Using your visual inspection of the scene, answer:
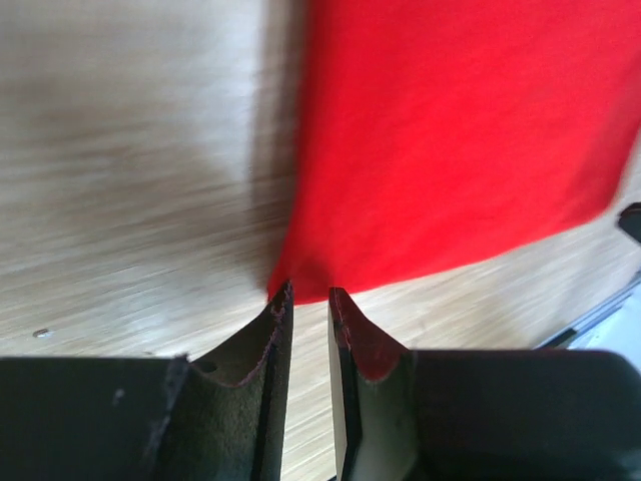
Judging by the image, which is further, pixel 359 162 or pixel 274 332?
pixel 359 162

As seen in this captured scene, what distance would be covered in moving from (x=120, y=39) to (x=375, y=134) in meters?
0.078

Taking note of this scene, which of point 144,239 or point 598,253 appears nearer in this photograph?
point 144,239

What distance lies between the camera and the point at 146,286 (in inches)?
4.88

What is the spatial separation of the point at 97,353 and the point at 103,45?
3.72 inches

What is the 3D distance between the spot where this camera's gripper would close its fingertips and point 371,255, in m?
0.031

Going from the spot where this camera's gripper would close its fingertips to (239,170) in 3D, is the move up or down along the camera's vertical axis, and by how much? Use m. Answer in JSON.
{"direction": "up", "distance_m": 0.040}

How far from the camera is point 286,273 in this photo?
153mm

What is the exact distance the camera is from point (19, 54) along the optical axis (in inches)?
3.04

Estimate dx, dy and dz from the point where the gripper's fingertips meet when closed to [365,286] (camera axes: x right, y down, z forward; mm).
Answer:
(23, 2, 31)

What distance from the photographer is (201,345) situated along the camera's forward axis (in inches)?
6.04

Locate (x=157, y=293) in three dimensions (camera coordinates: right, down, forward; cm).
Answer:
(-5.3, 1.6, 12.8)

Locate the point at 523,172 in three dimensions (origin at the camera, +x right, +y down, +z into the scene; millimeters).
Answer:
(99, -34, 192)

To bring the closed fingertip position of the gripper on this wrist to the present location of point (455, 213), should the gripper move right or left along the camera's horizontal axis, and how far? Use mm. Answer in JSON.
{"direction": "right", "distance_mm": 65}

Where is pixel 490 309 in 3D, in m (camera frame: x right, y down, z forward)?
(0.137, 0.054, 0.317)

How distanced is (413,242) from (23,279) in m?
0.138

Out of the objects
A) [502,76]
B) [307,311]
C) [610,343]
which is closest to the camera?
[502,76]

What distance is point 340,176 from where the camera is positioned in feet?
0.443

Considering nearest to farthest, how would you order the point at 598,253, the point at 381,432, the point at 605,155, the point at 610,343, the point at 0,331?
the point at 381,432 < the point at 0,331 < the point at 605,155 < the point at 598,253 < the point at 610,343

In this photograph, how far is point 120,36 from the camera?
0.277 feet

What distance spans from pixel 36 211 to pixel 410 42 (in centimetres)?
11.3

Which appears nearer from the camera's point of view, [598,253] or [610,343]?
[598,253]

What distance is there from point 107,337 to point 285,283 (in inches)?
2.45

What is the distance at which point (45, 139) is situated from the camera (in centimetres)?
8.7

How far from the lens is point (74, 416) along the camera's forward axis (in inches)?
1.20

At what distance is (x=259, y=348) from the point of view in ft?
0.282

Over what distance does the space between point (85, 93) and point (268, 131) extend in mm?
48
